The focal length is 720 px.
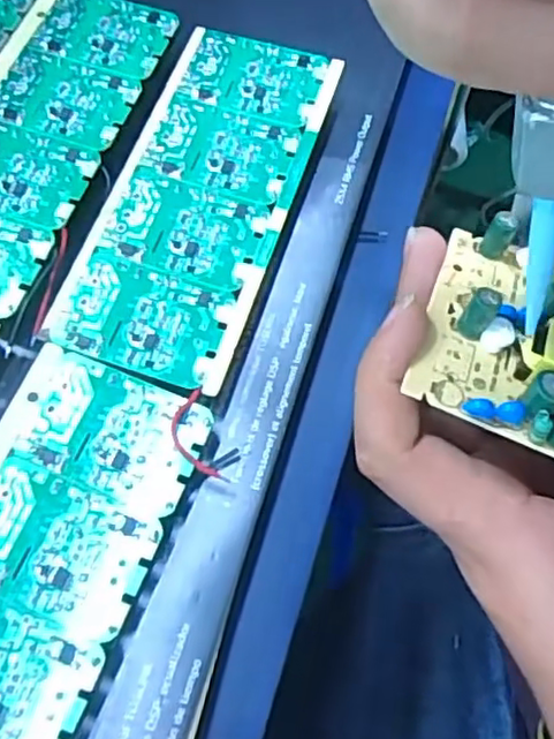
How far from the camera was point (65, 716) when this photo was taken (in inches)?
7.64

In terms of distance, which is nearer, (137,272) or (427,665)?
(137,272)

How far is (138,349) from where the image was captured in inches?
8.82

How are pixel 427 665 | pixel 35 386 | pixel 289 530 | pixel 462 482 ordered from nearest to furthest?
pixel 462 482
pixel 35 386
pixel 289 530
pixel 427 665

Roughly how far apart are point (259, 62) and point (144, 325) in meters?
0.113

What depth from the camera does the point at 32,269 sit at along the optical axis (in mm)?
233

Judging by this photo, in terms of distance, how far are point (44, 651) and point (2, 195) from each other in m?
0.144

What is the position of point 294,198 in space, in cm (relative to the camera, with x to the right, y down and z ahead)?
(0.6, -5.9, 24.2)

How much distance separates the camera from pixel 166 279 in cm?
23.2

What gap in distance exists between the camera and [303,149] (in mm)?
248

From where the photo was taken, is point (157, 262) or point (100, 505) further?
point (157, 262)

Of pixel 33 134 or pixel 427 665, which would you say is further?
pixel 427 665

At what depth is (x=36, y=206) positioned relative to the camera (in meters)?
0.239

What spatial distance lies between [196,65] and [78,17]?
52 mm

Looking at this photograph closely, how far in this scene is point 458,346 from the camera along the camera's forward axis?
20.4 cm

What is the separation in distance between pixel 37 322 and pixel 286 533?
0.106 metres

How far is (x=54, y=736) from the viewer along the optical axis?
7.58 inches

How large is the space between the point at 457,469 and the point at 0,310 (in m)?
0.147

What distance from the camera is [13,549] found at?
0.674 feet

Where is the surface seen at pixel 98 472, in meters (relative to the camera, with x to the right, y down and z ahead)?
(-0.052, 0.029, 0.213)

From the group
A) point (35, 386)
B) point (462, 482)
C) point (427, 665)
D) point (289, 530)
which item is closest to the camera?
point (462, 482)

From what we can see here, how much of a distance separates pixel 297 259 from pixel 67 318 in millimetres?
81

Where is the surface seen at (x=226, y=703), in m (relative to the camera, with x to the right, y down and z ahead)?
(-0.015, 0.099, 0.228)
